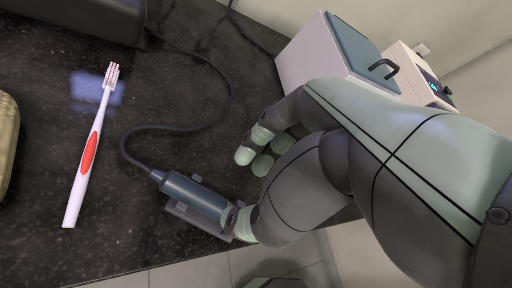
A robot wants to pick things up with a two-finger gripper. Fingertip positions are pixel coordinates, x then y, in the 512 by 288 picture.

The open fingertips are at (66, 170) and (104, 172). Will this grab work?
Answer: Yes

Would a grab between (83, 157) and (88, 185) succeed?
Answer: No

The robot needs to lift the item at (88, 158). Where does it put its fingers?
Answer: [[62, 172], [105, 176]]

